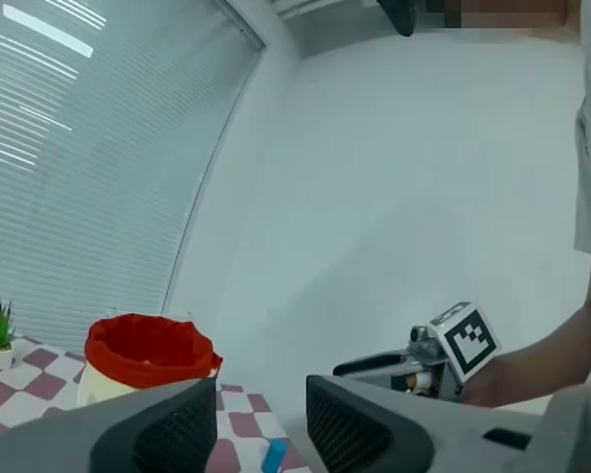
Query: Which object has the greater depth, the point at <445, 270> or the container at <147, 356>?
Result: point at <445, 270>
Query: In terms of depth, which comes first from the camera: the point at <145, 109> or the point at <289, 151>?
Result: point at <145, 109>
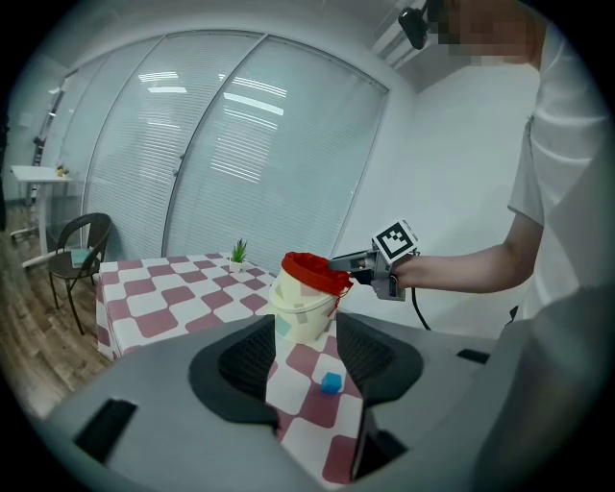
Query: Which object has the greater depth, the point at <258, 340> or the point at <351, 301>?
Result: point at <351, 301>
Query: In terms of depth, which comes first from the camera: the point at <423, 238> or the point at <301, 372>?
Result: point at <301, 372>
